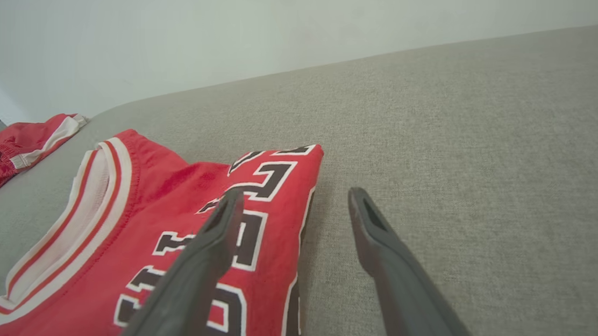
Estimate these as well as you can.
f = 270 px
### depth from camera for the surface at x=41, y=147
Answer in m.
0.448 m, roughly.

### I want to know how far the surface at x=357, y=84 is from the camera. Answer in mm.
That's 295 mm.

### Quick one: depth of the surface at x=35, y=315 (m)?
That's 0.143 m.

